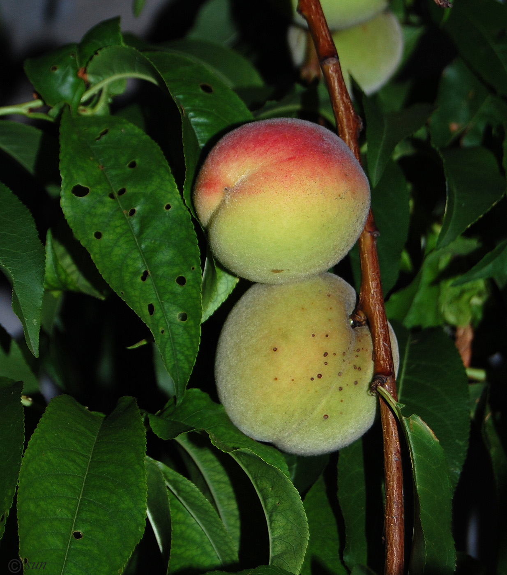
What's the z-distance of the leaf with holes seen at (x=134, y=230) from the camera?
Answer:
Along the camera's viewing axis, the leaf with holes seen at (x=134, y=230) is 283 millimeters out.
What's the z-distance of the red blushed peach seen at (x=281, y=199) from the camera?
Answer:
Along the camera's viewing axis, the red blushed peach seen at (x=281, y=199) is 262 millimeters out.
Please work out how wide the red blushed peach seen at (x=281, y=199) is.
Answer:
The span of the red blushed peach seen at (x=281, y=199) from edge to edge is 54 millimeters.
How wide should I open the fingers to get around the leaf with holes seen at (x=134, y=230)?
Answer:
A grasp on the leaf with holes seen at (x=134, y=230) requires a jaw opening of about 35 millimeters.
